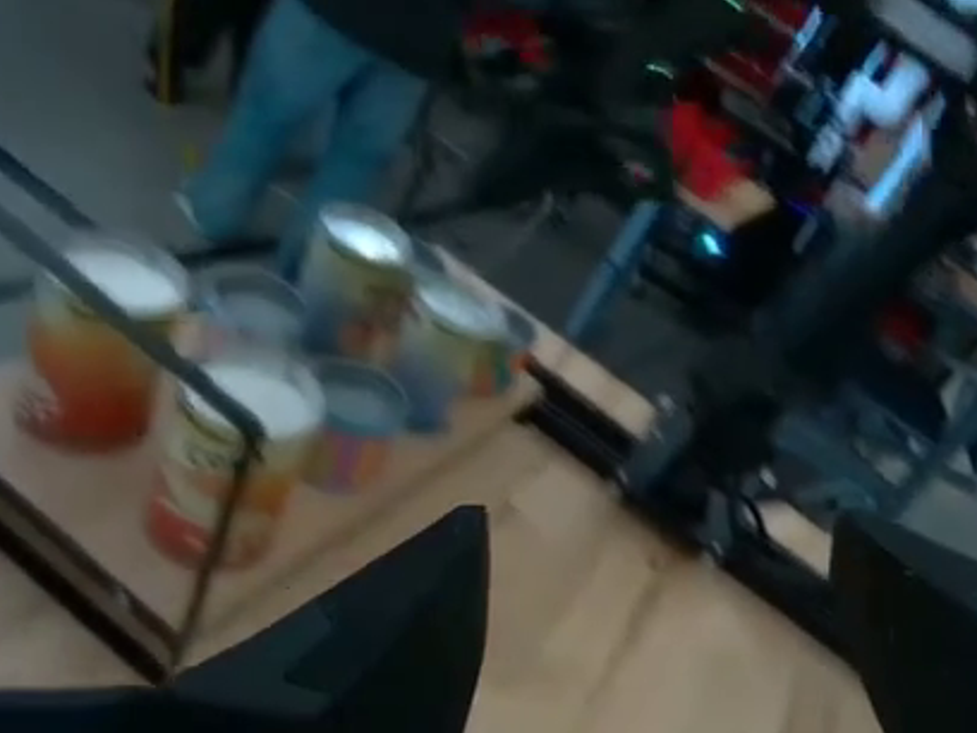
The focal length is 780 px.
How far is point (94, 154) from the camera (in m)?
2.391
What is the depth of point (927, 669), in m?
0.081
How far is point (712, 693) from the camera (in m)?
0.593
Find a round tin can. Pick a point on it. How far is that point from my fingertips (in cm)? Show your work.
Where the fingertips would meet: at (673, 550), depth: about 11.0 cm
Round tin can: at (365, 396), depth: about 49.6 cm
Ahead = object depth - fingertip depth = 49.6 - 11.0 = 38.6 cm
Right of the fingertips: about -16.1 cm
Down from the fingertips: about -3.1 cm
Straight-line distance = sqrt(ahead^2 + right^2 + down^2) = sqrt(38.6^2 + (-16.1)^2 + (-3.1)^2) = 41.9 cm
